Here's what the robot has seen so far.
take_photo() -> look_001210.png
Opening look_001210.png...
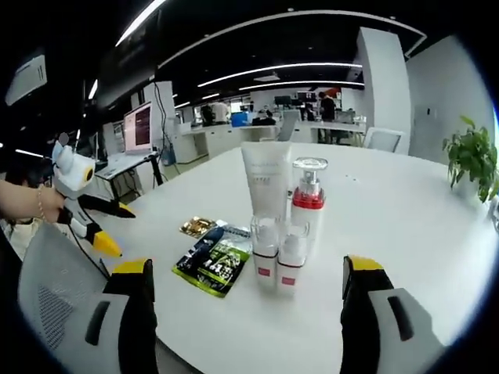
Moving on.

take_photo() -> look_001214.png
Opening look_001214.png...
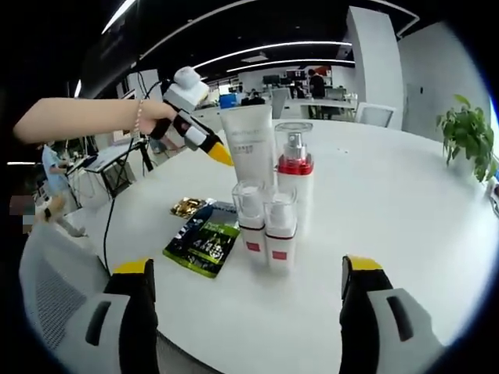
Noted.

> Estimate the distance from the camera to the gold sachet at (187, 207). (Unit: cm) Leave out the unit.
35.4
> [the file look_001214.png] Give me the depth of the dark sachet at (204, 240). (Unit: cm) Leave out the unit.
25.8
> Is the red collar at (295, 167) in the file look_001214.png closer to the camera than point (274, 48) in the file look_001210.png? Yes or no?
yes
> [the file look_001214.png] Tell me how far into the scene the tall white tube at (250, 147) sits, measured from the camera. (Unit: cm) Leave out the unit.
18.5
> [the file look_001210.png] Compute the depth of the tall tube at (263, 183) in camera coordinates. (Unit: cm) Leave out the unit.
20.3
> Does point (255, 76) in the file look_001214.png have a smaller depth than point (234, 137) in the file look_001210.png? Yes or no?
no
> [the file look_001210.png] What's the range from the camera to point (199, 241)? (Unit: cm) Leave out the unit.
31.0
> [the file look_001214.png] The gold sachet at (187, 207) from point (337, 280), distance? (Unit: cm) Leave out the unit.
32.3
